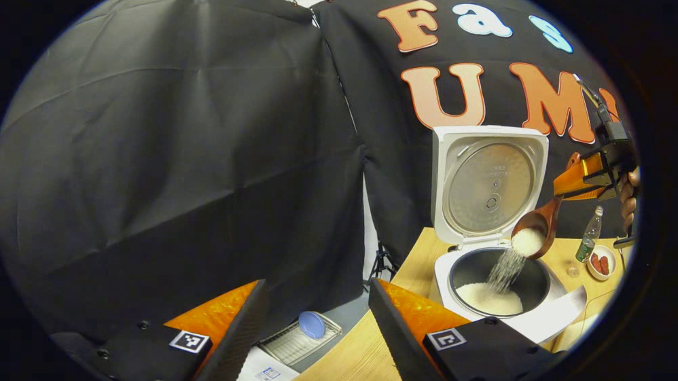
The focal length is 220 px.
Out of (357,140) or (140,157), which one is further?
(357,140)

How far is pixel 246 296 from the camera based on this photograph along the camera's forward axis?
111 mm

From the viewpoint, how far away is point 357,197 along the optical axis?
3.505 feet

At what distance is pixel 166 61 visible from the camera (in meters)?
0.326

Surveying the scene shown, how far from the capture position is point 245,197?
0.558 metres

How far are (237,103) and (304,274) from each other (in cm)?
73.2

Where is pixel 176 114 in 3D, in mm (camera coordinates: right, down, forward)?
(-382, -214, 382)

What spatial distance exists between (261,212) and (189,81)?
0.482 meters

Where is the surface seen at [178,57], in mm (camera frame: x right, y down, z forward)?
(-412, -417, 350)

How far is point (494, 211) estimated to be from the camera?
0.346m

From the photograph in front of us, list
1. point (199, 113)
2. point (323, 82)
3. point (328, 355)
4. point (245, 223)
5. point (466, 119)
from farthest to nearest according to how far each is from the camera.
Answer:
point (323, 82) > point (466, 119) > point (245, 223) > point (199, 113) > point (328, 355)

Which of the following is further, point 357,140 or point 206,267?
point 357,140

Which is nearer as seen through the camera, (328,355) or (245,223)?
(328,355)

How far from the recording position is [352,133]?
1012 mm

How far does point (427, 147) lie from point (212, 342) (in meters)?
0.963

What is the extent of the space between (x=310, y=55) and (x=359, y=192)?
78.3cm

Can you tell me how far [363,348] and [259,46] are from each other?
3.394ft

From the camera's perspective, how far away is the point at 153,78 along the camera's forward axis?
31.1 centimetres

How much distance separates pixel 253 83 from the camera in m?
0.561

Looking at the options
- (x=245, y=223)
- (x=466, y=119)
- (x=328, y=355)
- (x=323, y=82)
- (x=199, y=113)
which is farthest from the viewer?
(x=323, y=82)

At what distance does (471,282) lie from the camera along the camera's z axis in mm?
380

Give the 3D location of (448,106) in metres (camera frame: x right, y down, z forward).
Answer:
(0.441, -0.374, 0.727)

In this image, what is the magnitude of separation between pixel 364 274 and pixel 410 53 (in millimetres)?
1477
